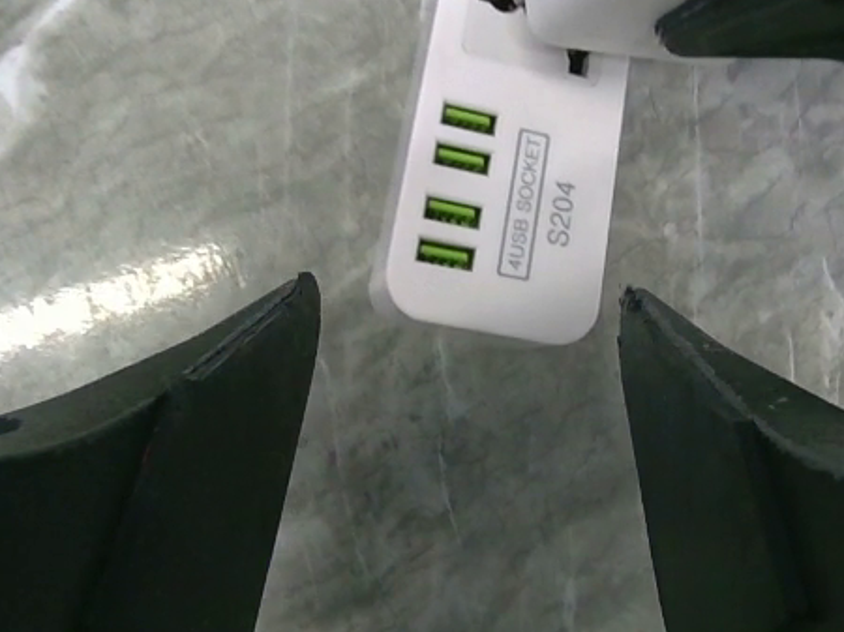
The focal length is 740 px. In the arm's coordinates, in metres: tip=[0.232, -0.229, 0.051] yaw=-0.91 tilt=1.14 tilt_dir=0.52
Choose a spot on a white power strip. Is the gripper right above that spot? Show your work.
White power strip: at (492, 246)
Going straight down, the gripper lands at: (457, 304)
Offset right in the image ≈ 0.007 m
Offset up in the image ≈ 0.012 m
Image right, in the arm's axes = (cos(yaw), sin(yaw)) = (cos(-0.91), sin(-0.91)) = (0.614, -0.790)
Image up, in the arm's axes = (-sin(yaw), cos(yaw)) = (0.790, 0.614)
Move = offset right × image right + offset up × image up = 0.007 × (0.614, -0.790) + 0.012 × (0.790, 0.614) = (0.014, 0.002) m
New position = tip + move = (0.232, -0.229) + (0.014, 0.002) = (0.246, -0.227) m
Length of the move = √(0.014² + 0.002²) = 0.014 m
Lined up (within 0.02 m)? 0.014 < 0.02, so yes
